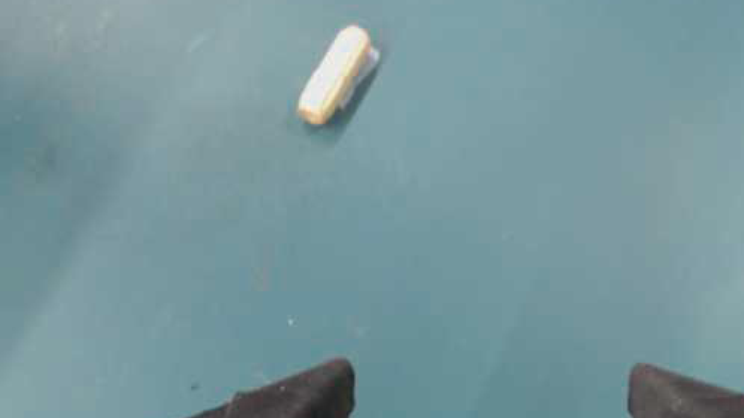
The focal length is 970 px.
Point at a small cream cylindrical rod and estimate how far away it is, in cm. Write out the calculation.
Pixel: (336, 73)
Endpoints: (309, 124), (367, 33)
Size in the image = √((367 − 309)² + (124 − 33)²) = 108 px
Physical size ≈ 2.5 cm
Distance = focal length × physical size ÷ size in the image = 970 × 2.5 ÷ 108 = 22.5 cm
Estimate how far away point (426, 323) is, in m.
0.214
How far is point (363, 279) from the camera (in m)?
0.213
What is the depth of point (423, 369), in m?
0.212
